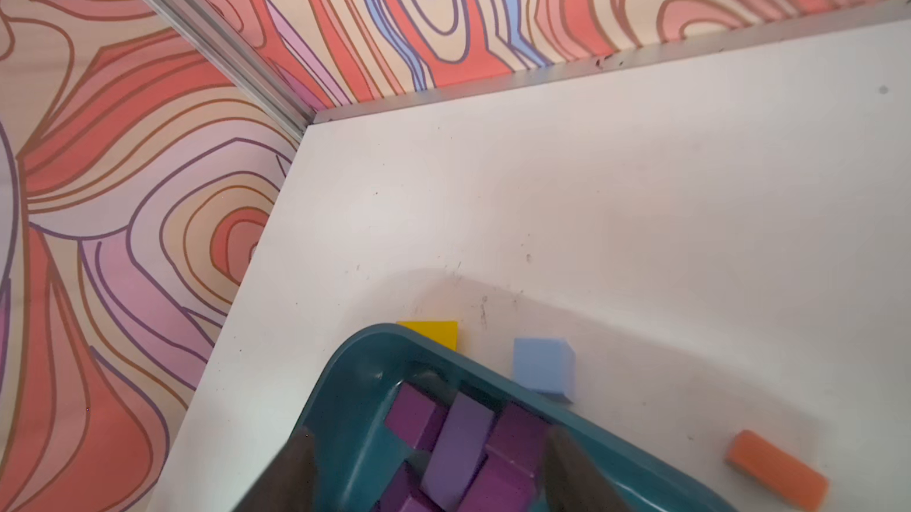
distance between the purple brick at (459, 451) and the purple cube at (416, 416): 33 millimeters.
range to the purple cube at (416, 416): 257 millimeters.
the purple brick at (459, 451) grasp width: 30 millimeters.
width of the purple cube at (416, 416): 35 millimeters.
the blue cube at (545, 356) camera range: 237 millimeters.
